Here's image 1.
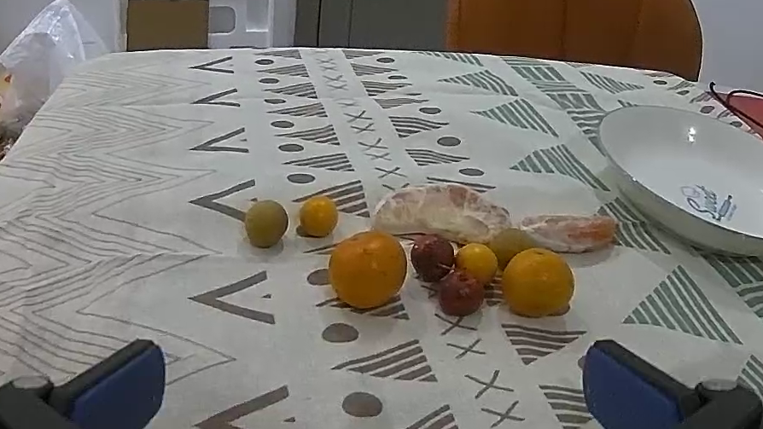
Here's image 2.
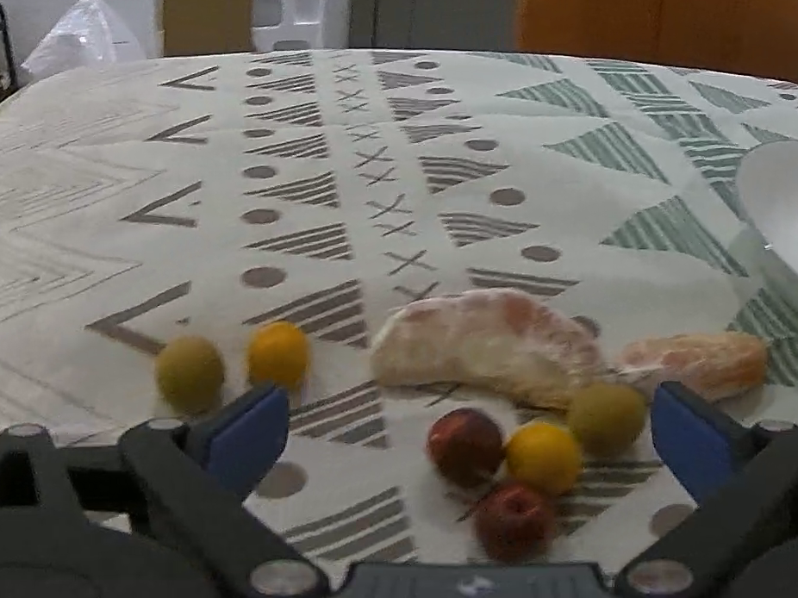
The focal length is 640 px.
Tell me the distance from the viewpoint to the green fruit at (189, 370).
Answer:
0.198 m
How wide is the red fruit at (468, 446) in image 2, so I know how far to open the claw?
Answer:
0.025 m
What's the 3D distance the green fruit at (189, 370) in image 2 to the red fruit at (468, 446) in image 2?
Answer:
0.096 m
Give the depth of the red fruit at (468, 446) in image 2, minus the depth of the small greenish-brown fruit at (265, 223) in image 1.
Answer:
-0.173 m
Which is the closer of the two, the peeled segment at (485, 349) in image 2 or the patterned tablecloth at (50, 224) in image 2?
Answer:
the peeled segment
